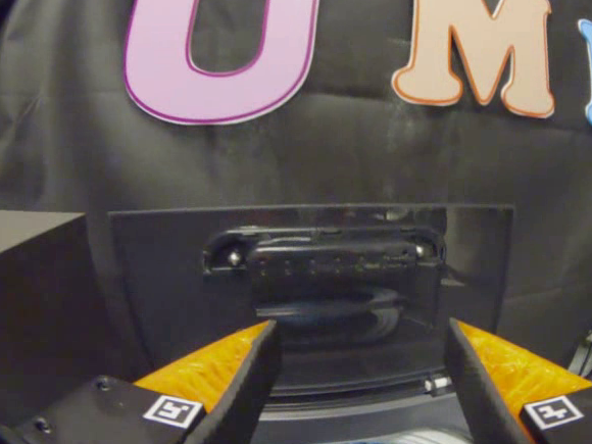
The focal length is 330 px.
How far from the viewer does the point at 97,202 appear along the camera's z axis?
46.2cm

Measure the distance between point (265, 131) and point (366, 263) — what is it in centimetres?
26.9

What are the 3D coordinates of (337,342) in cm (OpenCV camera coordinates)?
(3.3, 12.7, 28.8)

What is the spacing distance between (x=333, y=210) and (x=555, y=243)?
55.9 cm

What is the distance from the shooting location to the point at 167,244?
0.254 m

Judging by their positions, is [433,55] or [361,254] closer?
[361,254]

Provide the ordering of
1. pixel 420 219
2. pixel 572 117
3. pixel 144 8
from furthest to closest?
pixel 572 117, pixel 144 8, pixel 420 219

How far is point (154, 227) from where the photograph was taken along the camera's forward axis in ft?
0.818

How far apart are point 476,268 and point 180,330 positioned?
0.280 m

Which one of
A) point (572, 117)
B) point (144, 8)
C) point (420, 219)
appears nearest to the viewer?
point (420, 219)

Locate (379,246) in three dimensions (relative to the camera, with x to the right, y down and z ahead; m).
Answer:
(0.066, 0.023, 0.263)

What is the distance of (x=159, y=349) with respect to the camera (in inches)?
11.18

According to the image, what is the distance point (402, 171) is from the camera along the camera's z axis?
1.510 feet

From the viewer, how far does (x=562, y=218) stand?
0.506 metres

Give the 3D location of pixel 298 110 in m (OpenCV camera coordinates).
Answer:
(-0.002, -0.171, 0.429)

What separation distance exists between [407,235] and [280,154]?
0.823ft

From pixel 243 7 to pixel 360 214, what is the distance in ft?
1.211

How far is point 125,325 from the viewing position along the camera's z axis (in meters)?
0.437

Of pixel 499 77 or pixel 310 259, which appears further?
pixel 499 77

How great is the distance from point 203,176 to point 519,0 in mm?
631

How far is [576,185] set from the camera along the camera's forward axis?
48.4 cm

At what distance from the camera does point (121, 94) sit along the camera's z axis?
1.357 ft

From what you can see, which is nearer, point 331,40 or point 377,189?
point 331,40
